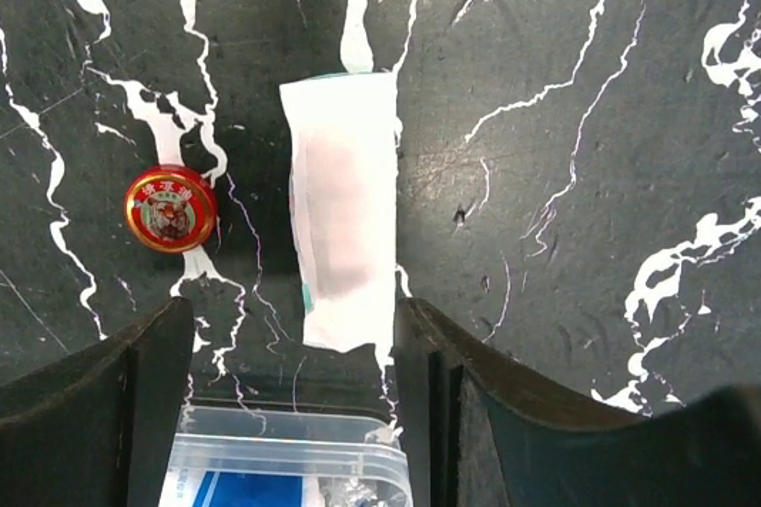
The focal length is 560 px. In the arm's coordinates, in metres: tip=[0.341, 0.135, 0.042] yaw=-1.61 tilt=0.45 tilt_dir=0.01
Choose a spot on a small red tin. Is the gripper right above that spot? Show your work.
Small red tin: pixel (171, 202)
Where the gripper would land: (296, 268)
Offset right in the picture ≈ -0.035 m
Offset up in the picture ≈ 0.022 m
Picture right, in the arm's axes = (cos(yaw), sin(yaw)) = (cos(-1.61), sin(-1.61)) = (-0.039, -0.999)
Picture up, in the arm's axes = (-sin(yaw), cos(yaw)) = (0.999, -0.039)
Move = offset right · picture right + offset up · picture up = -0.035 · (-0.039, -0.999) + 0.022 · (0.999, -0.039) = (0.023, 0.034) m
New position = tip + move = (0.341, 0.135) + (0.023, 0.034) = (0.364, 0.169) m
Distance to move = √(0.023² + 0.034²) = 0.041 m
Lined up (within 0.02 m)? 0.041 ≥ 0.02, so no
